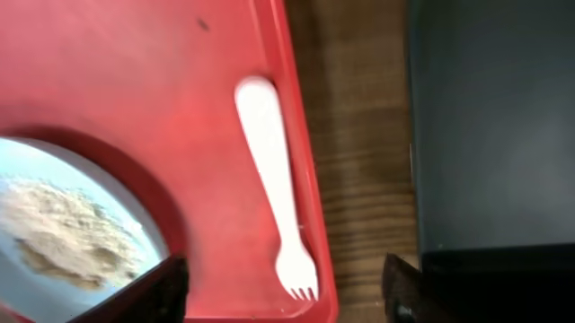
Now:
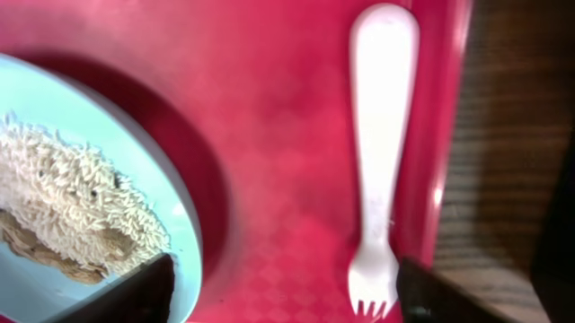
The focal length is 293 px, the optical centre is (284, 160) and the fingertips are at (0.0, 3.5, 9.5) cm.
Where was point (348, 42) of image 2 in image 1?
[235, 106]
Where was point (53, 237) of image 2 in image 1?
[59, 258]
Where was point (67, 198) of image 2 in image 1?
[63, 228]
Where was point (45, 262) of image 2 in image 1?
[57, 277]
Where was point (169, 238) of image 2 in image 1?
[143, 251]
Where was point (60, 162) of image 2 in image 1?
[54, 202]
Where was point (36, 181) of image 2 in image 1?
[39, 217]
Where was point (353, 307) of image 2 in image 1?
[288, 293]
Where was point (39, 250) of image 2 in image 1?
[51, 269]
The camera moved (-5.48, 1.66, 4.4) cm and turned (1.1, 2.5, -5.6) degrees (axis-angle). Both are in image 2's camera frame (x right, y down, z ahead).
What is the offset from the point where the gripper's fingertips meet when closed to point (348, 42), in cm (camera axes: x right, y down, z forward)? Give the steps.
Same point in image 1: (235, 106)
Lens distortion: small
Corrected for the turn = (235, 106) rotated by (-1.1, -2.5, 5.6) degrees = (227, 106)
Shift in x = 227 - 348 = -121 px
Pixels from centre = 227 - 284 = -57 px
Depth = (focal length * move right - pixels from centre * move ahead) / shift = (293 * (-5.48) - (-57) * 4.4) / (-121) = (-1605.64 - (-250.8)) / (-121) = -1354.84 / (-121) = 11.2 cm
Right of the camera = (x - centre x) * depth / focal length = (348 - 284) * 11.2 / 293 = 2.4 cm
Down from the camera = (y - centre y) * depth / focal length = (42 - 160) * 11.2 / 293 = -4.5 cm
Offset = (right, down, depth) - fingertips = (2.4, -4.5, 11.2) - (0.0, 3.5, 9.5) = (2.4, -8.0, 1.7) cm
Would closing now pinch that exact spot? no
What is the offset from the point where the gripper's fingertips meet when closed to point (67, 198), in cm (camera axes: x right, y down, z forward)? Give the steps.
Same point in image 1: (63, 228)
Lens distortion: small, but there's too little parallax to triangulate reliably
Depth ≈ 15.5 cm
Right of the camera ≈ -11.6 cm
Down from the camera ≈ 2.1 cm
Offset = (right, down, depth) - fingertips = (-11.6, 2.1, 15.5) - (0.0, 3.5, 9.5) = (-11.6, -1.4, 6.0) cm
Would closing now pinch that exact spot? no
